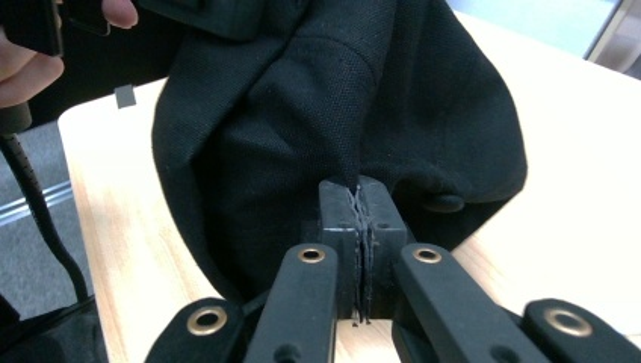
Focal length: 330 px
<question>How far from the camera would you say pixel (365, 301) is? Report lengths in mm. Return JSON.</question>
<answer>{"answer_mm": 81}</answer>
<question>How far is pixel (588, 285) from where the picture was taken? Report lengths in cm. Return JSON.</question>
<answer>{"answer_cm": 22.0}</answer>
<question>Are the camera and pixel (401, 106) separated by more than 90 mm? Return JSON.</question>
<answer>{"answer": true}</answer>
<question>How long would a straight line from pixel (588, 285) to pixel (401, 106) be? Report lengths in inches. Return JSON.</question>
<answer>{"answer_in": 7.6}</answer>
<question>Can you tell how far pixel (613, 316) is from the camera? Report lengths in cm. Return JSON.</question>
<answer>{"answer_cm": 20.5}</answer>
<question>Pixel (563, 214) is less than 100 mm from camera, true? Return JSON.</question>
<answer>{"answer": false}</answer>
